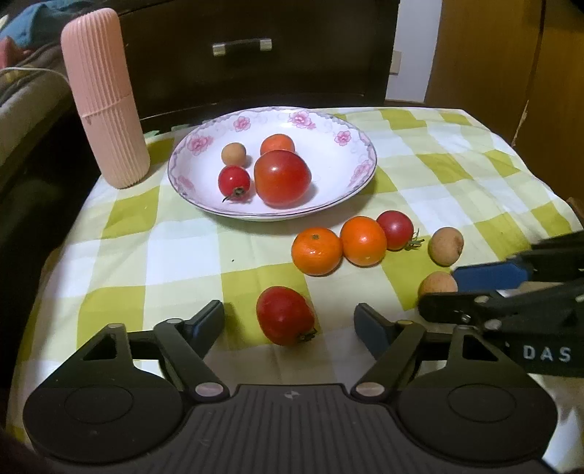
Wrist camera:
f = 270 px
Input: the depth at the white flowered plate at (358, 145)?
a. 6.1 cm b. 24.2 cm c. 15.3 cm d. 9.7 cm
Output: b. 24.2 cm
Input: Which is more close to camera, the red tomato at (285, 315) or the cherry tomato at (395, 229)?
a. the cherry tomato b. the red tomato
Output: b. the red tomato
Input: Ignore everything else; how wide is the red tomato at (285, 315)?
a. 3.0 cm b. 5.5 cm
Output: a. 3.0 cm
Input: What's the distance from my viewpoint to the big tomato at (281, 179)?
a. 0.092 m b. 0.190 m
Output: b. 0.190 m
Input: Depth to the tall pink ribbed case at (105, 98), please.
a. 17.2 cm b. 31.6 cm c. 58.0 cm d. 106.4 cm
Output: a. 17.2 cm
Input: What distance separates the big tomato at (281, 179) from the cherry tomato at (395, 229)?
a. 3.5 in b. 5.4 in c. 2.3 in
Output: a. 3.5 in
